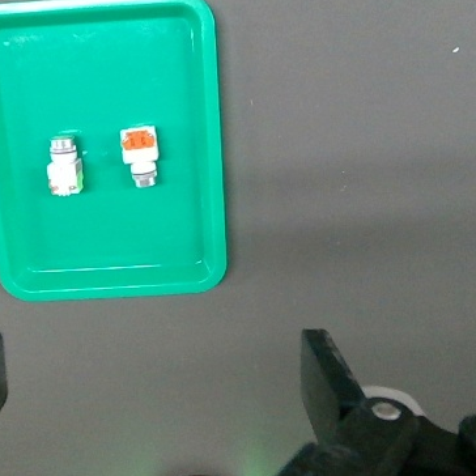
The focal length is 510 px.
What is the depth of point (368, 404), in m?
0.11
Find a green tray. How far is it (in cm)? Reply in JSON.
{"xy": [88, 68], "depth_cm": 55.4}
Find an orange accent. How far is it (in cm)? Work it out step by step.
Pixel: (137, 140)
Edges: (121, 142), (154, 137)
Size in pixels = sqrt((154 - 121)^2 + (142 - 137)^2) = 33 px
Physical size ≈ 3.5 cm
Depth = focal length * physical size / size in pixels = 510 * 3.5 / 33 = 54.1 cm
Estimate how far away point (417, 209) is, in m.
0.59
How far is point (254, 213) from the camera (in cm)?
59.2
